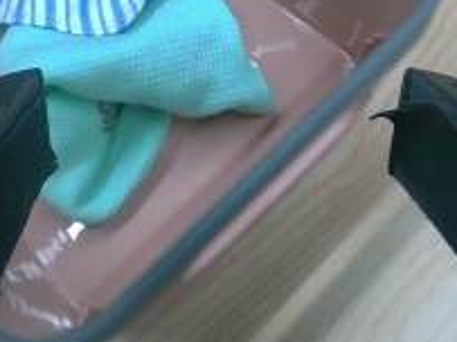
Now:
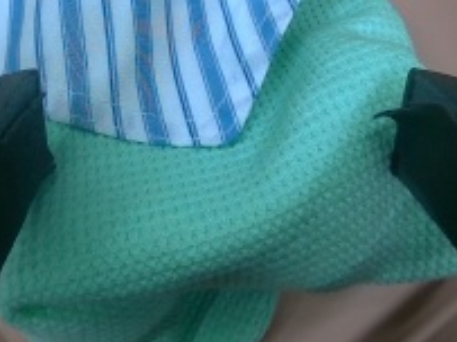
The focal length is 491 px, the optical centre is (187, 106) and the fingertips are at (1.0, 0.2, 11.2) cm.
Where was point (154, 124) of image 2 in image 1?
[86, 27]
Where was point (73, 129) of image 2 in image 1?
[45, 29]
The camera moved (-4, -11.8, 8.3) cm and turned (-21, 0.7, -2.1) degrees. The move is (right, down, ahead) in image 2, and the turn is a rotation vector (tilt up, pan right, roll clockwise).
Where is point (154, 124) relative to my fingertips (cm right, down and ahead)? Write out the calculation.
Match in image 1: (86, 27)
Lens distortion: small
Without the rotation = (86, 27) rotated by (21, -0.7, 2.1) degrees = (72, -184)
Parallax in y = -184 − 124 = -308 px
Pixels from centre = -184 − 106 = -290 px
Depth = (focal length × move down − pixels from centre × move ahead) ÷ parallax = (491 × (-11.8) − (-290) × 8.3) ÷ (-308) = (-5793.8 − (-2407)) ÷ (-308) = -3386.8 ÷ (-308) = 11.0 cm
Right of the camera = (x − centre x) × depth ÷ focal length = (154 − 187) × 11.0 ÷ 491 = -0.7 cm
Down from the camera = (y − centre y) × depth ÷ focal length = (124 − 106) × 11.0 ÷ 491 = 0.4 cm
Offset = (right, down, depth) − fingertips = (-0.7, 0.4, 11.0) − (1.0, 0.2, 11.2) = (-1.7, 0.2, -0.2) cm
If I closed now, would that point be between the fingertips? yes
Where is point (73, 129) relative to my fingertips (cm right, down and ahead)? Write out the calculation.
Match in image 1: (45, 29)
Lens distortion: small
Without the rotation = (45, 29) rotated by (21, -0.7, 2.1) degrees = (25, -184)
Parallax in y = -184 − 129 = -313 px
Pixels from centre = -184 − 106 = -290 px
Depth = (focal length × move down − pixels from centre × move ahead) ÷ parallax = (491 × (-11.8) − (-290) × 8.3) ÷ (-313) = (-5793.8 − (-2407)) ÷ (-313) = -3386.8 ÷ (-313) = 10.8 cm
Right of the camera = (x − centre x) × depth ÷ focal length = (73 − 187) × 10.8 ÷ 491 = -2.5 cm
Down from the camera = (y − centre y) × depth ÷ focal length = (129 − 106) × 10.8 ÷ 491 = 0.5 cm
Offset = (right, down, depth) − fingertips = (-2.5, 0.5, 10.8) − (1.0, 0.2, 11.2) = (-3.5, 0.3, -0.4) cm
If I closed now, would that point be between the fingertips? maybe
